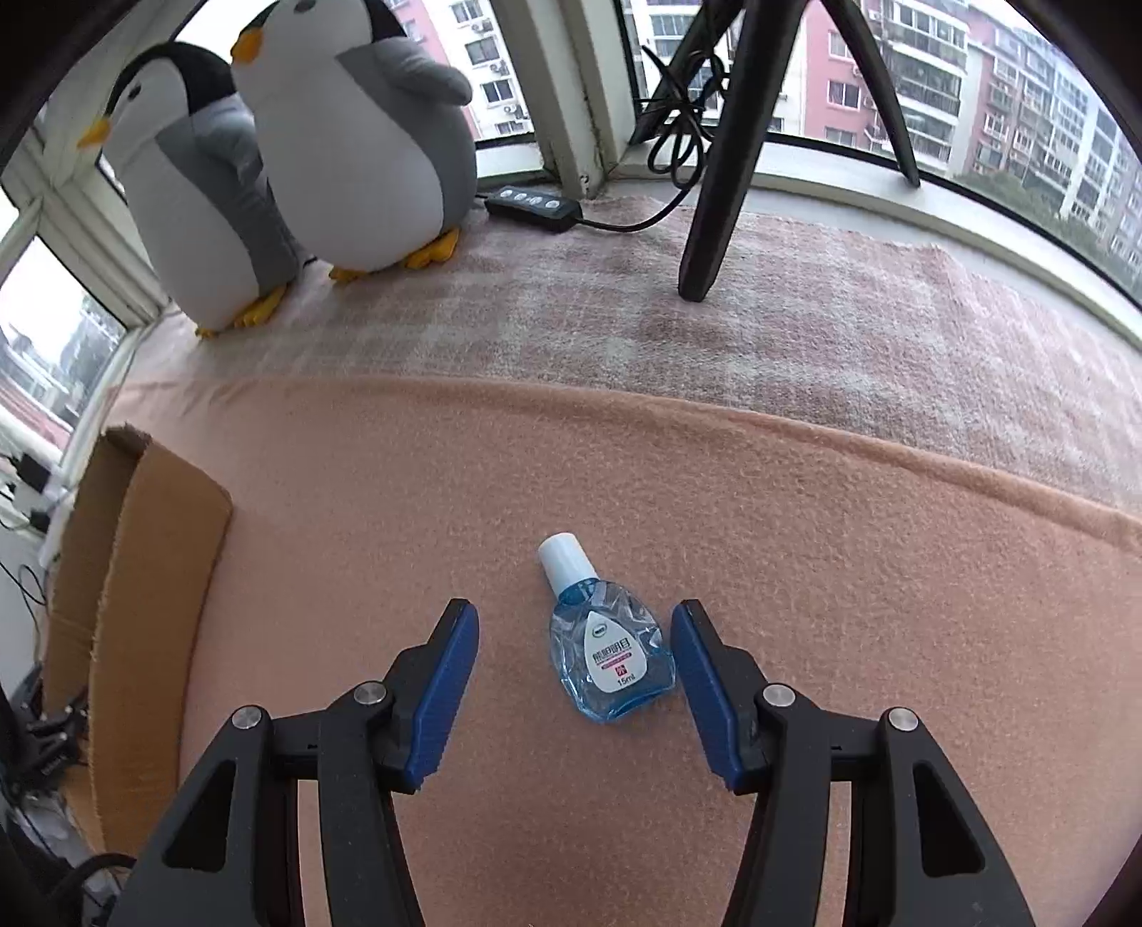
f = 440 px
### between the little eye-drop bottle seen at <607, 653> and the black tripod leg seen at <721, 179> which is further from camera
The black tripod leg sits farther back.

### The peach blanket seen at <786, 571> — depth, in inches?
Roughly 4.9 in from the viewpoint.

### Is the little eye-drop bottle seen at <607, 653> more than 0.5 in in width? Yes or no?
yes

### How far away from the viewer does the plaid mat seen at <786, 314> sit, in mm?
163 mm, roughly.

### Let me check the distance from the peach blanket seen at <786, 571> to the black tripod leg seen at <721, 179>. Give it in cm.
Just about 14.5 cm.

